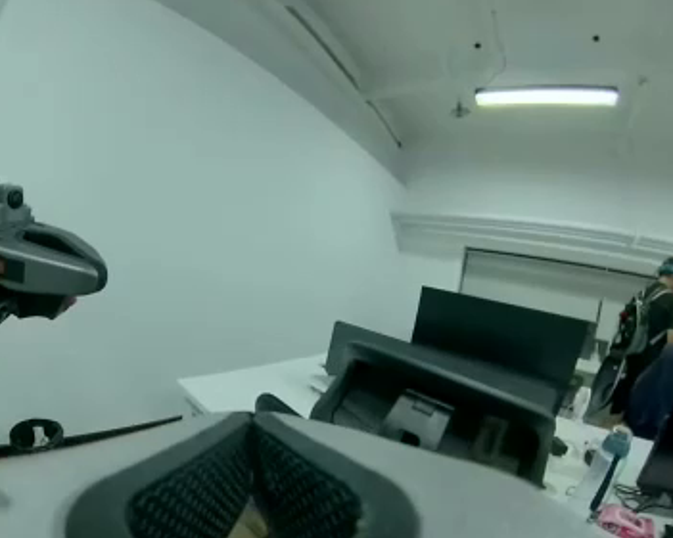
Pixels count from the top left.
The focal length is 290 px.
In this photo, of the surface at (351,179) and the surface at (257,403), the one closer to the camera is the surface at (257,403).
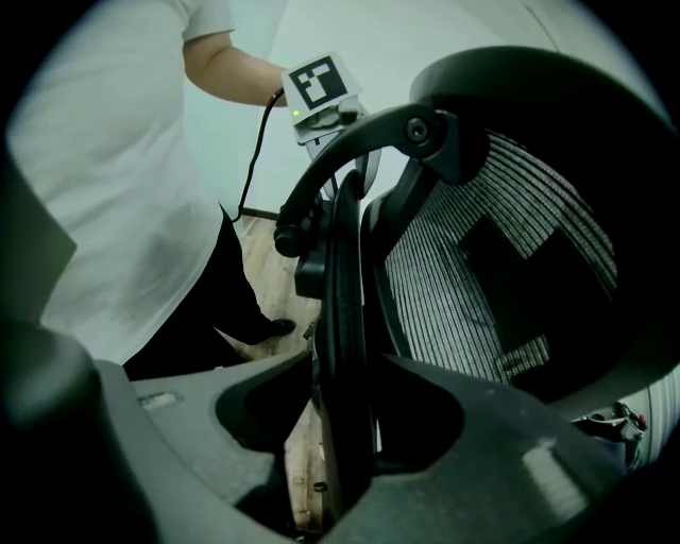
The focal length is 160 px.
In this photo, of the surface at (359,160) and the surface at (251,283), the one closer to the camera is the surface at (359,160).
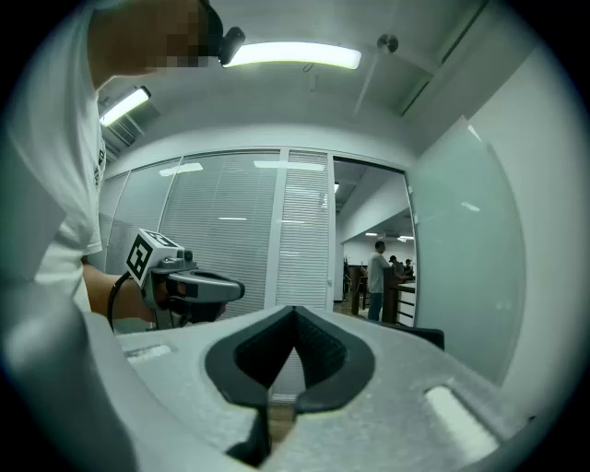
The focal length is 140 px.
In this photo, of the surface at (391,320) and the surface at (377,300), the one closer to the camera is the surface at (391,320).
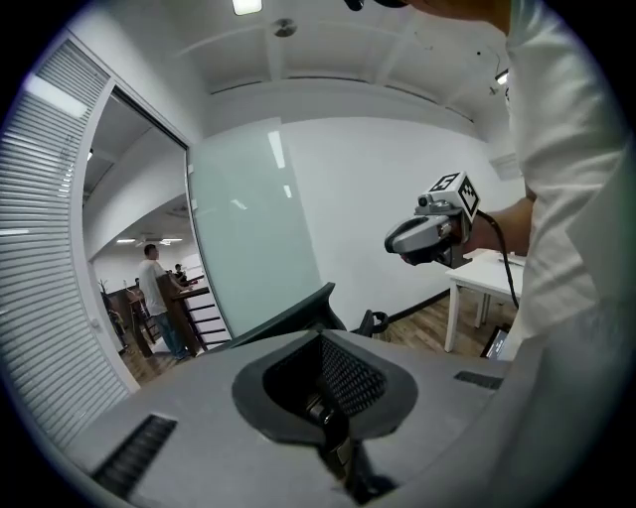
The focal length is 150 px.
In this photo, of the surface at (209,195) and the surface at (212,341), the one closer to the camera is the surface at (209,195).
